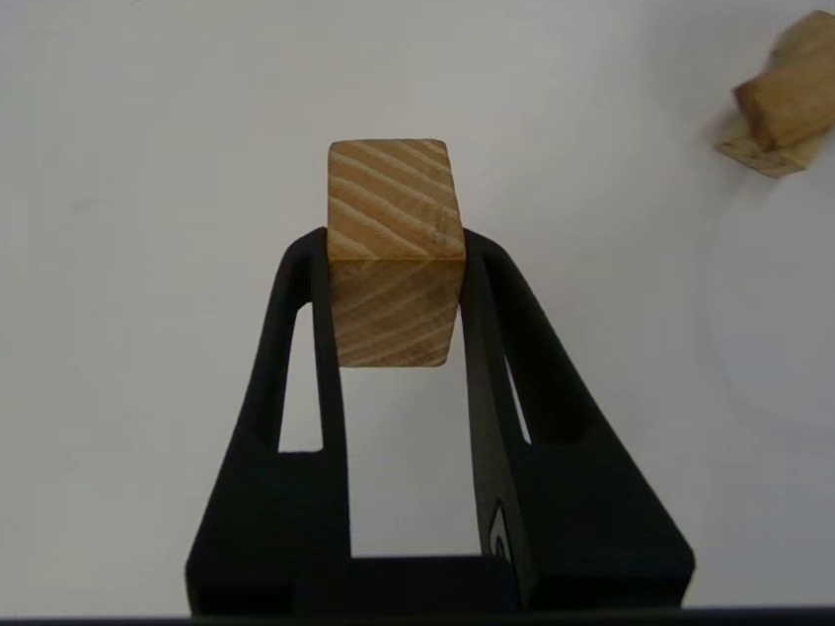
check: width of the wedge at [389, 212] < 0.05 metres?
yes
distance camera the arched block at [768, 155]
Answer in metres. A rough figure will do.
about 0.27 metres
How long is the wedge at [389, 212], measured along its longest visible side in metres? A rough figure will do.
about 0.05 metres
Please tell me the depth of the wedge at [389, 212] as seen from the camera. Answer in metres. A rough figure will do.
about 0.12 metres
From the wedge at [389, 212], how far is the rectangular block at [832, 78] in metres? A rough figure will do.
about 0.22 metres
